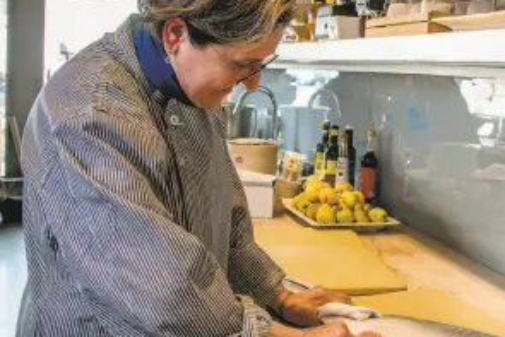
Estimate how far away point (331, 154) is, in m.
2.951
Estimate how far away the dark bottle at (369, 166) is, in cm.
288.9
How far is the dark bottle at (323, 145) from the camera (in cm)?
308.2
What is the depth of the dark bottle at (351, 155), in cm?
294.3
